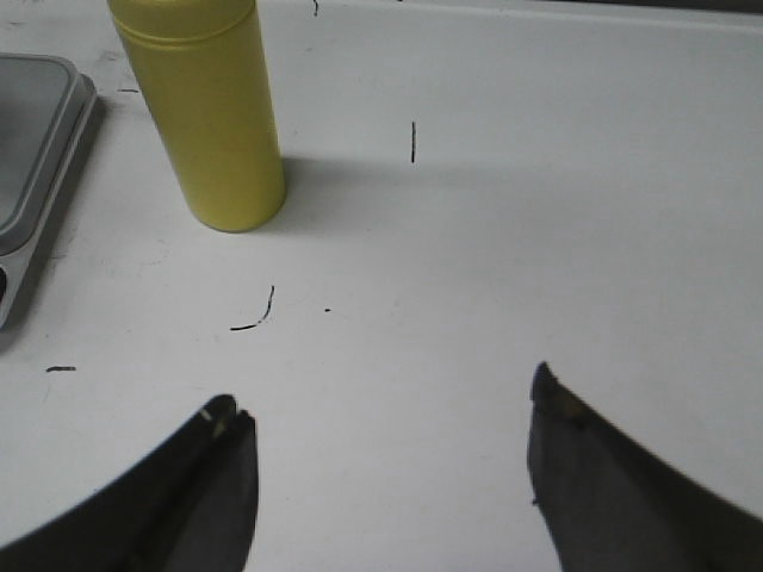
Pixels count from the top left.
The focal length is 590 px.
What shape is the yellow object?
A cylinder
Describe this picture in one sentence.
Two dark, blurry gripper fingers are over a white surface with a few black marks, with a yellow cylinder at the upper left and part of a grey object at the left edge.
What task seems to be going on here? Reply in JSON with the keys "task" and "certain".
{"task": "unclear; the gripper is open and empty above a table, perhaps about to pick something up", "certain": false}
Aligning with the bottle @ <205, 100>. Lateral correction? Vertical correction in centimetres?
8.4 centimetres left and 4.9 centimetres up
